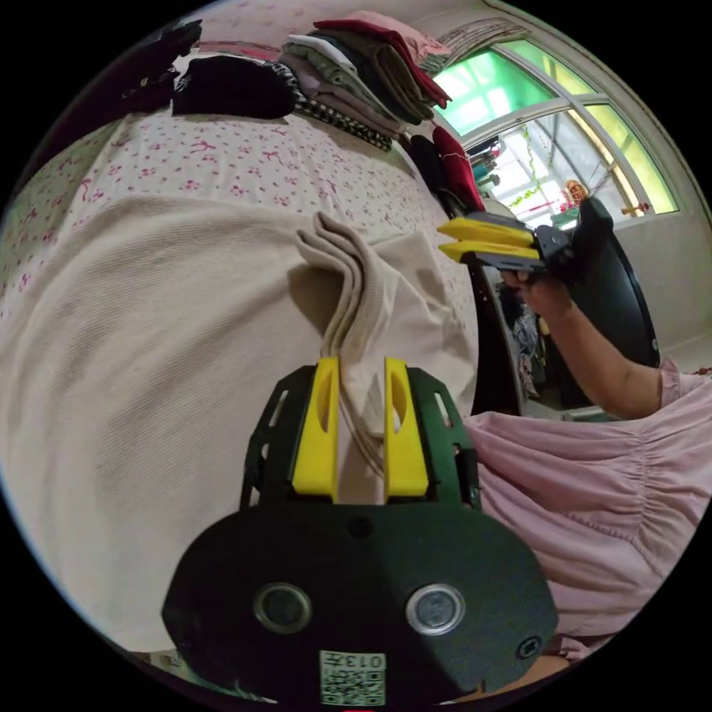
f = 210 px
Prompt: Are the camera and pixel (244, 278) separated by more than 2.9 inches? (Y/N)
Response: Y

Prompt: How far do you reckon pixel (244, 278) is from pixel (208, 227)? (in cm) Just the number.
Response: 6.4

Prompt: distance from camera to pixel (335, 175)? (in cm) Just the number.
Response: 28.9

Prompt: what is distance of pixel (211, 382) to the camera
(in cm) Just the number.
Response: 13.3

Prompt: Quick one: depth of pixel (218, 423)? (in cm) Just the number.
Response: 13.0

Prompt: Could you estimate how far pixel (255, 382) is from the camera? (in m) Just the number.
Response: 0.152

